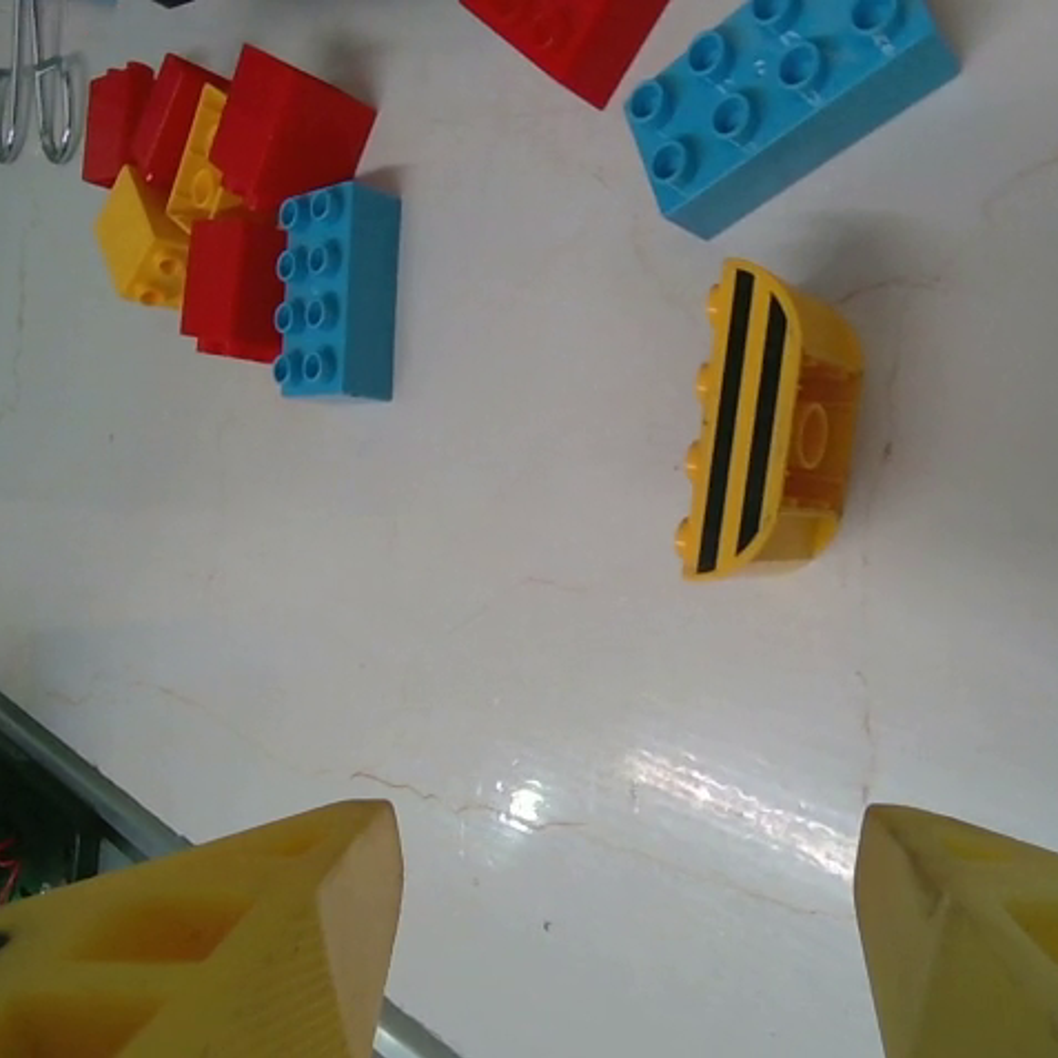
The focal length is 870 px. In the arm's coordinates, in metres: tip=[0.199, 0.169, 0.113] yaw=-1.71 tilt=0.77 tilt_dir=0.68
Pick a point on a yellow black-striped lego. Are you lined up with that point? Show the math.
Yellow black-striped lego: pixel (772, 422)
Spot straight below the gripper: (916, 710)
Offset right in the image ≈ -0.016 m
Offset up in the image ≈ 0.055 m
Image right, in the arm's axes = (cos(yaw), sin(yaw)) = (cos(-1.71), sin(-1.71)) = (-0.139, -0.990)
Image up, in the arm's axes = (-sin(yaw), cos(yaw)) = (0.990, -0.139)
Move = offset right * image right + offset up * image up = -0.016 * (-0.139, -0.990) + 0.055 * (0.990, -0.139) = (0.057, 0.008) m
New position = tip + move = (0.199, 0.169) + (0.057, 0.008) = (0.256, 0.177) m
Distance to move = sqrt(0.057^2 + 0.008^2) = 0.058 m
Lined up (within 0.02 m)? 0.058 >= 0.02, so no
